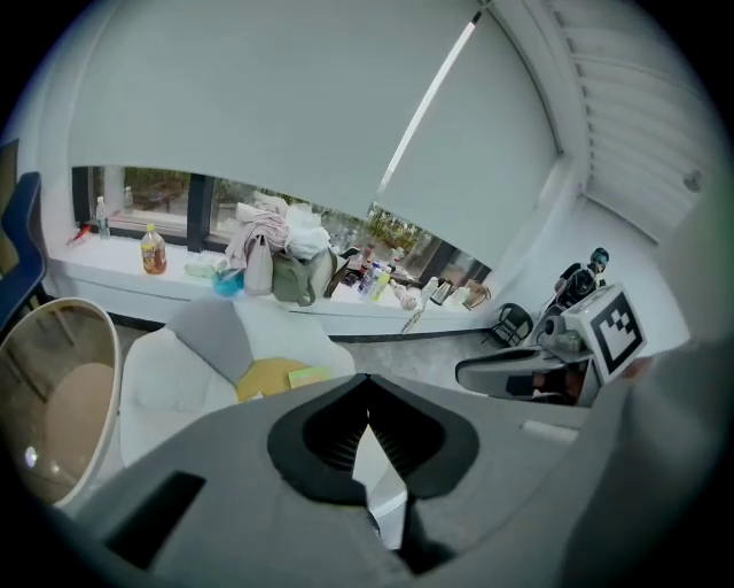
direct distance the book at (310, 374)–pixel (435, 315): 114.6 centimetres
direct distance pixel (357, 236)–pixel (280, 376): 114.4 centimetres
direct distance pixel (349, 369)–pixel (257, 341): 43.0 centimetres
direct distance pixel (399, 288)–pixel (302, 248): 78.1 centimetres
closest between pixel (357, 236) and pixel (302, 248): pixel (302, 248)
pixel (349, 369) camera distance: 78.3 centimetres
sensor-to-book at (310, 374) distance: 61.3 centimetres
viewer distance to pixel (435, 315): 143.1 centimetres
